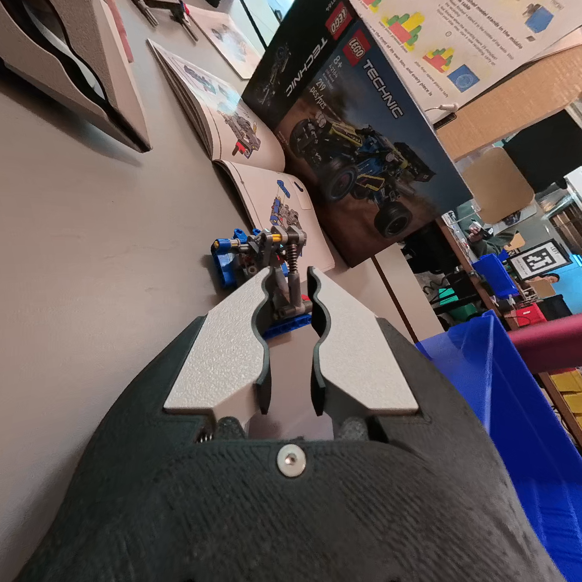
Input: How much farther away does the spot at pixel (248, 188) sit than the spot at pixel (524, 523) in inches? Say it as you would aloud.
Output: Seven inches
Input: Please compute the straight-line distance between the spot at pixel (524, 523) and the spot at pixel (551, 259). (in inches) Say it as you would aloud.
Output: One hundred five inches
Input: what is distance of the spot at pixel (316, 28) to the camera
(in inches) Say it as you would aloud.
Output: Nine inches
